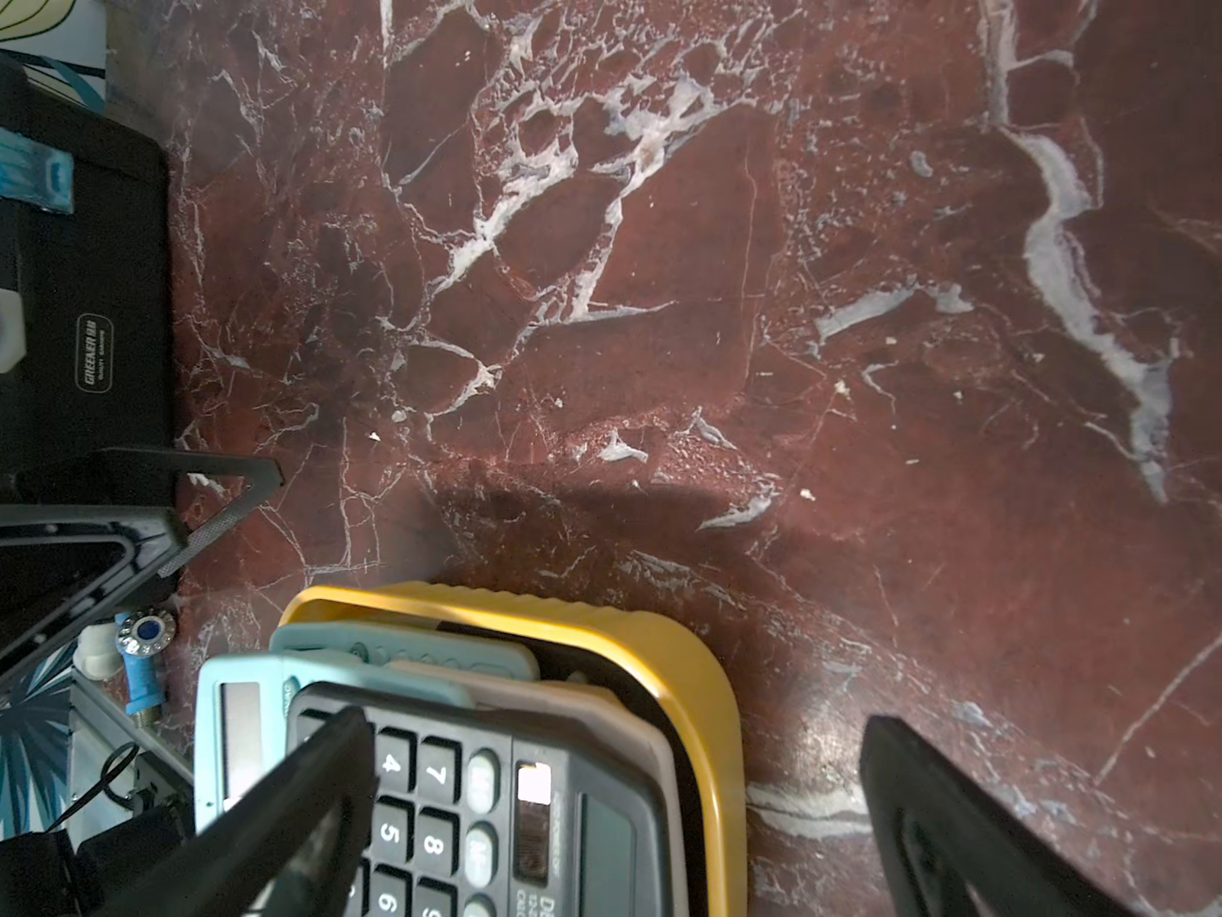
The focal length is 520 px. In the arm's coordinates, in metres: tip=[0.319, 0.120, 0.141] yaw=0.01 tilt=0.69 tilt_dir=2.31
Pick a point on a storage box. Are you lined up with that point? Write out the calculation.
Storage box: pixel (687, 675)
Where the gripper would land if it went straight down: (769, 596)
Gap right in the picture ≈ -0.017 m
Gap up in the picture ≈ -0.019 m
Picture right, in the arm's axes = (cos(yaw), sin(yaw)) = (cos(0.01), sin(0.01)) = (1.000, 0.010)
Picture up, in the arm's axes = (-sin(yaw), cos(yaw)) = (-0.010, 1.000)
Move = gap right × picture right + gap up × picture up = -0.017 × (1.000, 0.010) + (-0.019) × (-0.010, 1.000) = (-0.017, -0.019) m
New position = tip + move = (0.319, 0.120) + (-0.017, -0.019) = (0.302, 0.101) m
Length of the move = √((-0.017)² + (-0.019)²) = 0.025 m
Lined up (within 0.02 m)? 0.025 ≥ 0.02, so no
